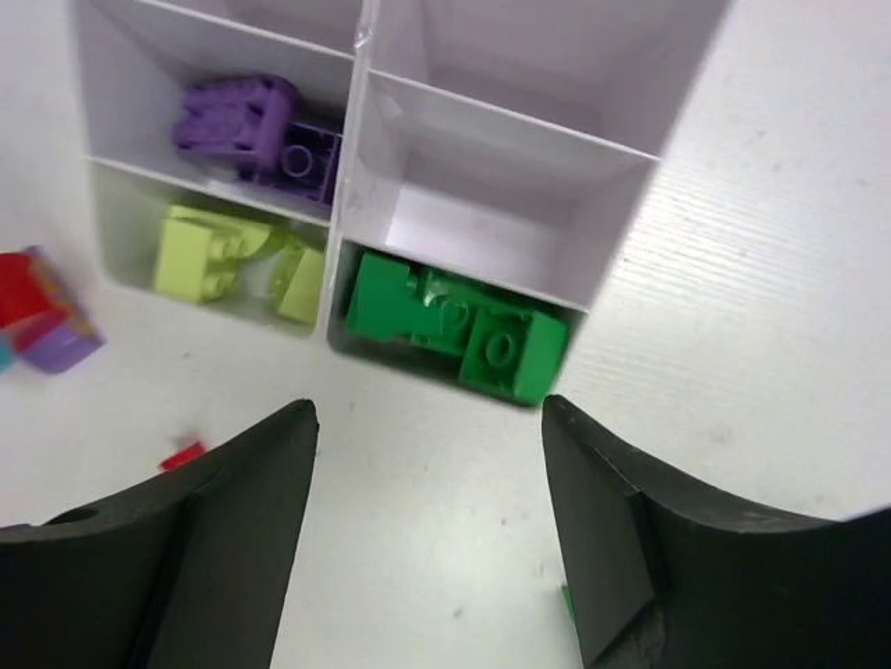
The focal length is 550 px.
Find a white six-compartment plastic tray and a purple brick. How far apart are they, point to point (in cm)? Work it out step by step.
White six-compartment plastic tray: at (508, 124), depth ≈ 17.3 cm
Purple brick: at (237, 119), depth ≈ 21.3 cm
Gap across the image ≈ 10.3 cm
Depth gap = 21.3 - 17.3 = 4.0 cm
Straight-line distance = sqrt(gap across the image^2 + depth gap^2) = sqrt(10.3^2 + 4.0^2) = 11.0 cm
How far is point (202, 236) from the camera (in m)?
0.22
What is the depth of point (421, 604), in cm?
30.8
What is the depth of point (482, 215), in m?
0.28
